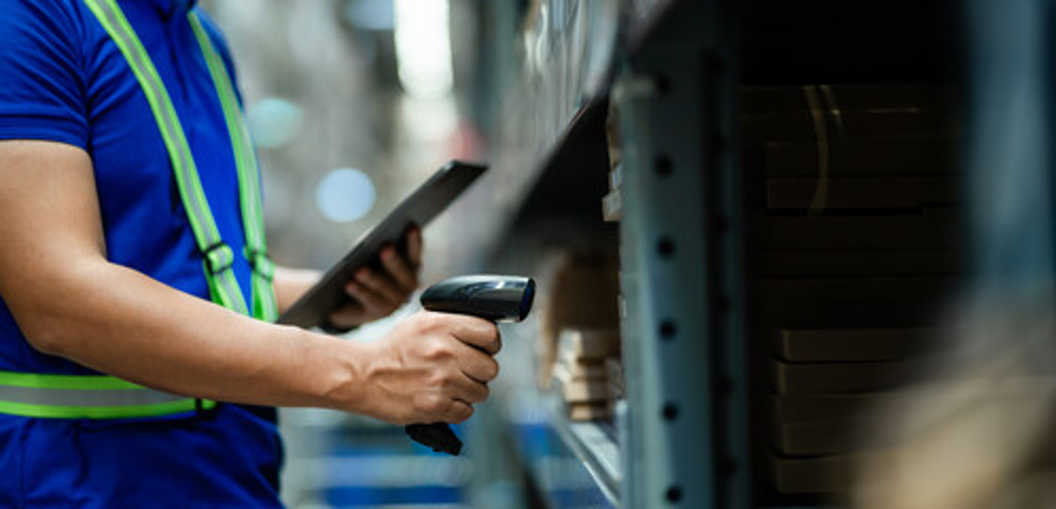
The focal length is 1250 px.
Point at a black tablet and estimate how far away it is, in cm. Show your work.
Location: (380, 238)
Opposite edges: (280, 323), (478, 164)
Apparent size = sqrt((478 - 280)^2 + (323 - 164)^2) = 254 px
Physical size ≈ 25.8 cm
Depth = focal length * physical size / apparent size = 1250 * 25.8 / 254 = 127.0 cm
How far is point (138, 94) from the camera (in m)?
1.09
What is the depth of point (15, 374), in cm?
105.9
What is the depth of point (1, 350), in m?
1.06
